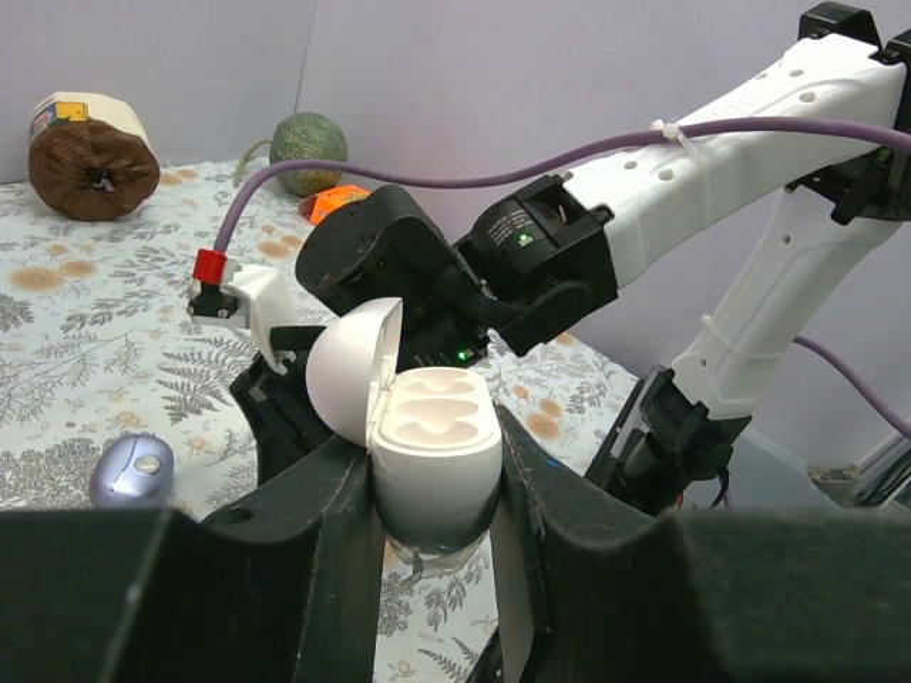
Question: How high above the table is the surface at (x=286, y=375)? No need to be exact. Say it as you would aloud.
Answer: One hundred forty-four millimetres.

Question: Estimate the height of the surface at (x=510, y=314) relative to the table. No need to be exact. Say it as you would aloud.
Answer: Two hundred thirty-two millimetres.

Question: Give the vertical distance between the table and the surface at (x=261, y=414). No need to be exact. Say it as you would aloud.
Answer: One hundred eighteen millimetres.

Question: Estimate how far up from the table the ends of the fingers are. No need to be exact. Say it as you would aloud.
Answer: Two hundred seventy-five millimetres.

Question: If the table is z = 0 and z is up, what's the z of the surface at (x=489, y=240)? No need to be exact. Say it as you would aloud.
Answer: Two hundred fifty-two millimetres.

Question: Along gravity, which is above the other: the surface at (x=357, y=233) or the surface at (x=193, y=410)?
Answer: The surface at (x=357, y=233).

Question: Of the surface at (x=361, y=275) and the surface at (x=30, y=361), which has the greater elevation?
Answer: The surface at (x=361, y=275).

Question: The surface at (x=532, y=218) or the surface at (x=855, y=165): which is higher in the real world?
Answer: The surface at (x=855, y=165).

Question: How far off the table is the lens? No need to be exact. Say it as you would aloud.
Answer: Three hundred seventy millimetres.

